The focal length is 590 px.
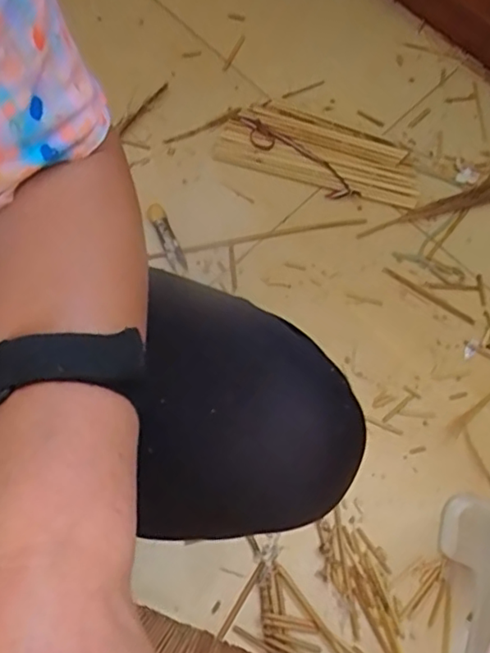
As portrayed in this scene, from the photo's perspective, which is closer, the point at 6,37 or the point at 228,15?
the point at 6,37

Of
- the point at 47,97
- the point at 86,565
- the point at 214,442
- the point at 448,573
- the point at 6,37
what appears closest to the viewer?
the point at 86,565

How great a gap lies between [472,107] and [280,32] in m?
0.272

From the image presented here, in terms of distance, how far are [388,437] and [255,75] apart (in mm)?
510

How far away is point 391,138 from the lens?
75.3 centimetres

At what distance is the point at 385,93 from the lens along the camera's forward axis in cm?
78.4

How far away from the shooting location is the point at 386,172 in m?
0.739

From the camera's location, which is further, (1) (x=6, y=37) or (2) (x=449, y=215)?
(2) (x=449, y=215)

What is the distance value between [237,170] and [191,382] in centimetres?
53.0

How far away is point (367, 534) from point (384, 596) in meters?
0.066

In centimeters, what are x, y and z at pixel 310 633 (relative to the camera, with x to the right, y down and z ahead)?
(7.0, 32.8, 62.9)

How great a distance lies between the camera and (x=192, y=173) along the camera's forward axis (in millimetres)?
772

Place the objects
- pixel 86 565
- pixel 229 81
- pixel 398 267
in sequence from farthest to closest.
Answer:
pixel 229 81 > pixel 398 267 > pixel 86 565

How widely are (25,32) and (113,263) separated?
10.3cm

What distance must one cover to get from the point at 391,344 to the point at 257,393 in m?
0.464

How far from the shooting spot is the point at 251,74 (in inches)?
31.68

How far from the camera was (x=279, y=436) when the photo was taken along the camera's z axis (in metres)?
0.284

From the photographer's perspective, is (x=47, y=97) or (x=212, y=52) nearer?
(x=47, y=97)

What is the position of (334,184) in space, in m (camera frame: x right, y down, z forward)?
(0.114, -0.180, 0.748)

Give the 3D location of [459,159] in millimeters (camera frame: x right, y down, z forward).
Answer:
(275, -214, 752)

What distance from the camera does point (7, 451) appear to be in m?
0.216

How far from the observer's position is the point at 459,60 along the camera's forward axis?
2.498 ft

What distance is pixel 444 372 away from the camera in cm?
71.3
